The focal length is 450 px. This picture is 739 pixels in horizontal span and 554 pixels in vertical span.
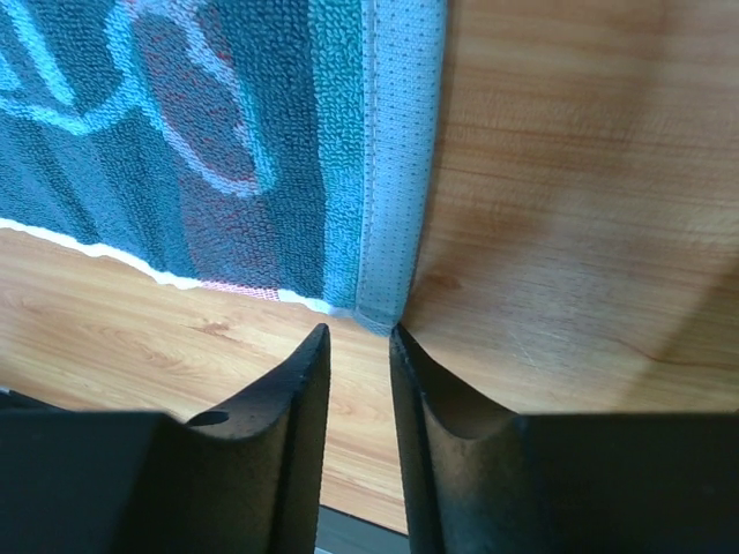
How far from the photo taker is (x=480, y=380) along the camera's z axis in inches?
5.98

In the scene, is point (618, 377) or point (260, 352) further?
point (260, 352)

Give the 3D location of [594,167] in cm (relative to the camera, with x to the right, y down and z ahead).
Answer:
(4.6, -2.1, 8.9)

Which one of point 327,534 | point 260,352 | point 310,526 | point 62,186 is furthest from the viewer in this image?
point 327,534

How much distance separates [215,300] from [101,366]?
0.518 ft

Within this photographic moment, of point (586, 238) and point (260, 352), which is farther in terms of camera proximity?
point (260, 352)

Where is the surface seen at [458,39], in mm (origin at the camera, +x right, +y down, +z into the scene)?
(17, -43, 80)

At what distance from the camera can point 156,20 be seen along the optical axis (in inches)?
3.60

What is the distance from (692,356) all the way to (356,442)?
15.8 cm

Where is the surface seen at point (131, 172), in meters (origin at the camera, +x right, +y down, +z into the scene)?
(-0.067, -0.029, 0.128)

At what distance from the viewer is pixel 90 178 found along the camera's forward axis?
0.445 feet

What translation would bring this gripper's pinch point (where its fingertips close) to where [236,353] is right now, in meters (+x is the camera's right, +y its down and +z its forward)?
(-0.057, 0.015, 0.052)

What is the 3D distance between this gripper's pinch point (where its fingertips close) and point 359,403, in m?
0.057

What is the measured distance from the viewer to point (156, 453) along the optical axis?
33 millimetres

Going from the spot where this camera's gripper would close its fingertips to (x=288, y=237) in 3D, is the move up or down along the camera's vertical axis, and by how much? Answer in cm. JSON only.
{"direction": "up", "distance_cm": 3.1}

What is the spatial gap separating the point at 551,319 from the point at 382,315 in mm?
48

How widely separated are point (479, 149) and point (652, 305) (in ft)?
0.189

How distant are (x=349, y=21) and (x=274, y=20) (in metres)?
0.015

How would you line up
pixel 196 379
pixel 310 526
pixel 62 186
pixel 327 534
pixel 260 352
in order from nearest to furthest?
pixel 310 526, pixel 62 186, pixel 260 352, pixel 196 379, pixel 327 534

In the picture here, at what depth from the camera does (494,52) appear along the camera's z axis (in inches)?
3.15

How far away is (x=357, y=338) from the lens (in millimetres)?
160

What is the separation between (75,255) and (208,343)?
0.066 m

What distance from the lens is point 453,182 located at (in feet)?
0.335

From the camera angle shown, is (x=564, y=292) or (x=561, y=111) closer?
(x=561, y=111)

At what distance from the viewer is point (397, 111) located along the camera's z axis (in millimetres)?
89

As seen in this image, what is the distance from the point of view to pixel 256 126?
101 millimetres

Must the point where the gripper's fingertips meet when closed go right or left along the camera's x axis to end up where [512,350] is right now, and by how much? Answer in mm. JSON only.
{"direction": "right", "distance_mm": 46}
